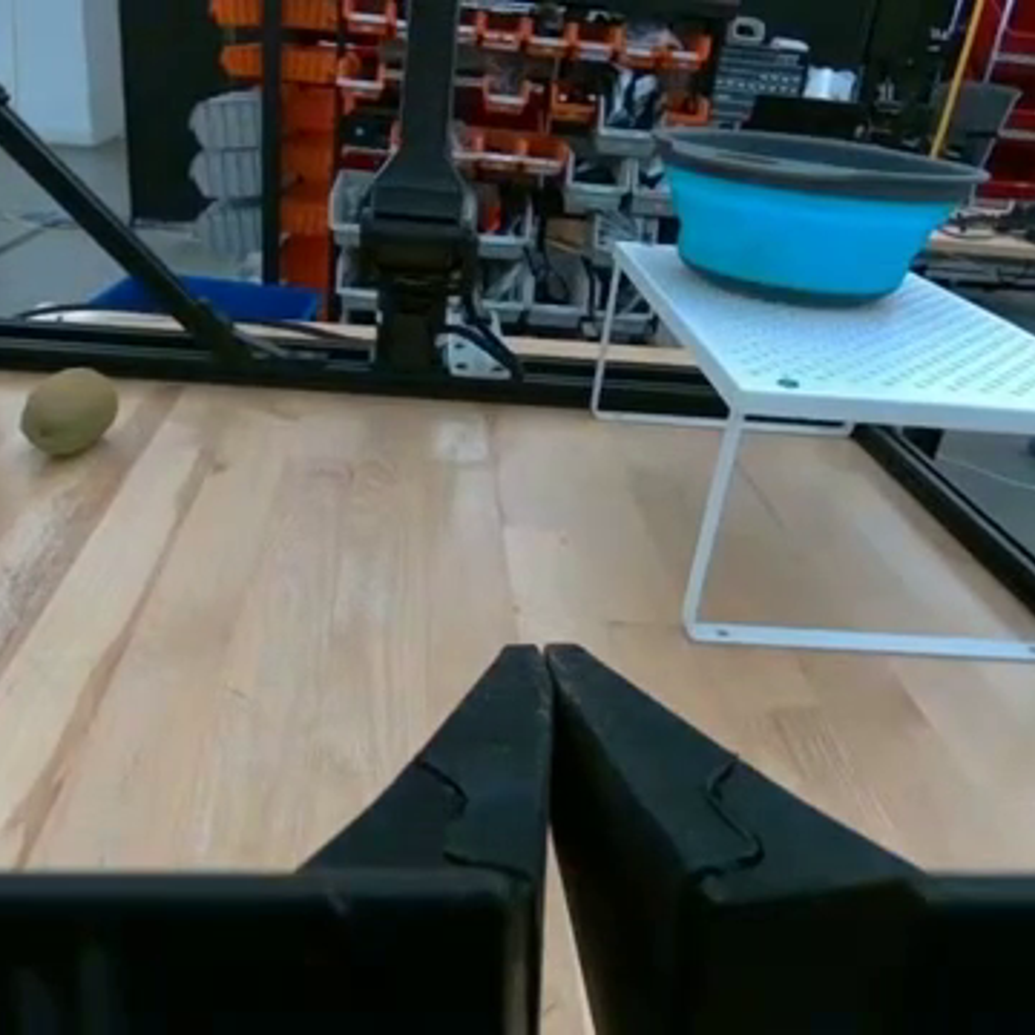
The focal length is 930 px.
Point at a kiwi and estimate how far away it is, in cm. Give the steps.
Position in the image: (70, 415)
Edge pixels: (37, 444), (104, 377)
Apparent size = √((104 - 37)² + (444 - 377)²) = 95 px
True size ≈ 6.4 cm
Distance = focal length · true size / apparent size = 930 · 6.4 / 95 = 62.7 cm
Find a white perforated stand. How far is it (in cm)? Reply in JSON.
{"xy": [912, 360], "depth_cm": 47.1}
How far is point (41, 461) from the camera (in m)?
0.60
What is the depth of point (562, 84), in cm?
222.1
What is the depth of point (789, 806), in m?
0.07
